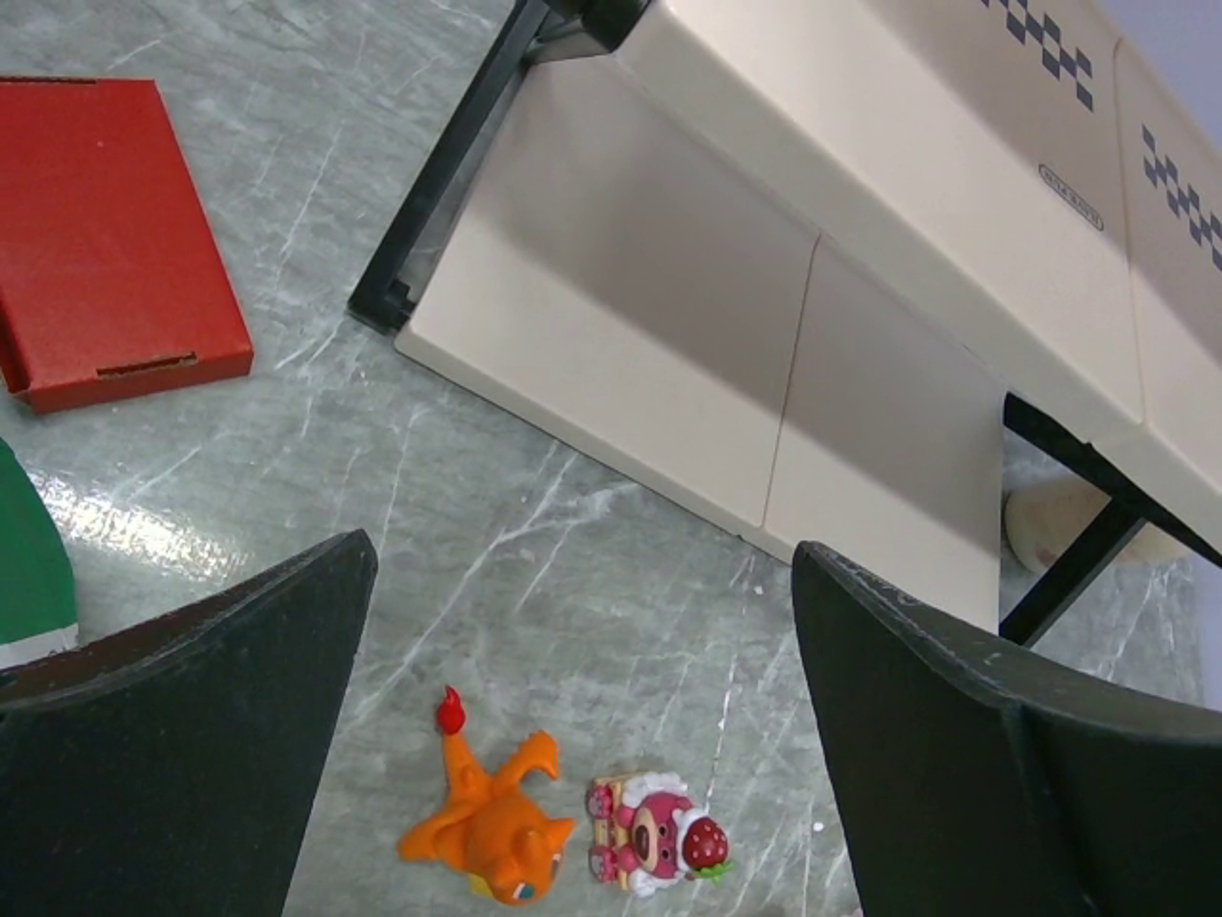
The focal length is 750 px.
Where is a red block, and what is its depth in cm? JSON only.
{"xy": [117, 295], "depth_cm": 29.1}
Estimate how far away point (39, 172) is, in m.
0.29
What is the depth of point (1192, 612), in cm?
77.2
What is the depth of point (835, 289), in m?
0.53
